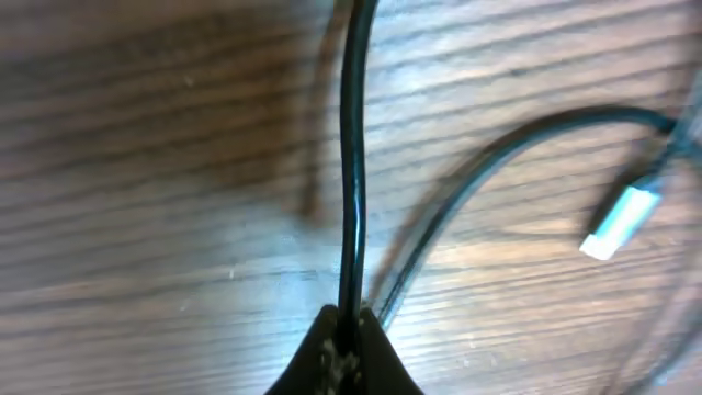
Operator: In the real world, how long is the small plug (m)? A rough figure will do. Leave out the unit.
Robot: 0.04
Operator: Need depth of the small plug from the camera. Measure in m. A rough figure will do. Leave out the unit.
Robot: 0.13
